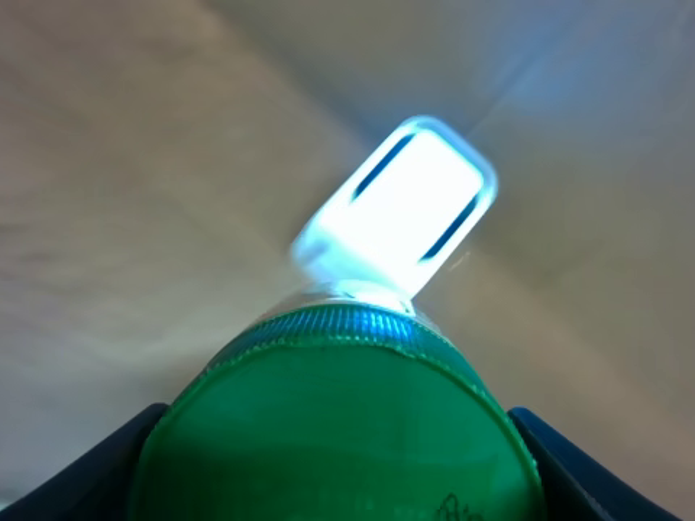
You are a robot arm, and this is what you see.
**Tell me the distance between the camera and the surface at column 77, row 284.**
approximately 308 mm

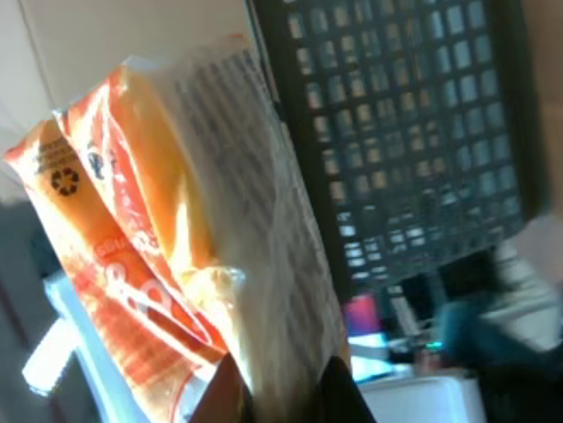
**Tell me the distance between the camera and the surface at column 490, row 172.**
approximately 604 mm

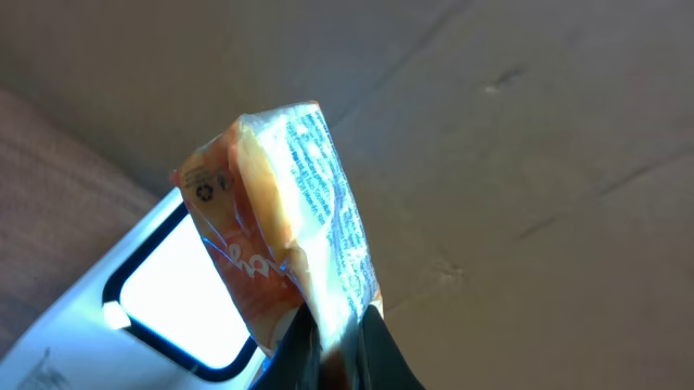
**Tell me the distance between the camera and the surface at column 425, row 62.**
approximately 193 mm

